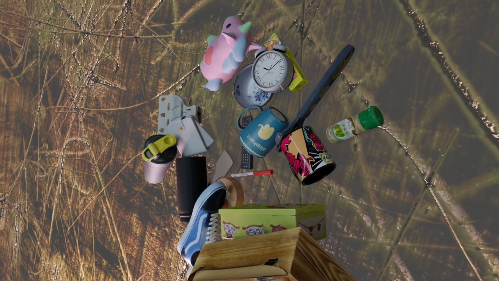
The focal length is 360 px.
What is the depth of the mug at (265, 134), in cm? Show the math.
Edge pixels: (274, 107), (246, 150)
True size across the line of sight ≈ 12.1 cm
Apparent size = sqrt((274 - 246)^2 + (150 - 107)^2) = 51 px
Depth = focal length * true size / apparent size = 360 * 12.1 / 51 = 85.4 cm
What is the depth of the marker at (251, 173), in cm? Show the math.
Edge pixels: (230, 175), (273, 172)
True size across the line of sight ≈ 11.1 cm
Apparent size = sqrt((273 - 230)^2 + (175 - 172)^2) = 43 px
Depth = focal length * true size / apparent size = 360 * 11.1 / 43 = 92.9 cm
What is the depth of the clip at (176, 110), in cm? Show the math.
Edge pixels: (158, 113), (201, 113)
True size across the line of sight ≈ 13.1 cm
Apparent size = 201 - 158 = 43 px
Depth = focal length * true size / apparent size = 360 * 13.1 / 43 = 109.7 cm
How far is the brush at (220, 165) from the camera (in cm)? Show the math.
Edge pixels: (228, 153), (209, 184)
True size across the line of sight ≈ 10.1 cm
Apparent size = sqrt((228 - 209)^2 + (184 - 153)^2) = 36 px
Depth = focal length * true size / apparent size = 360 * 10.1 / 36 = 101.0 cm
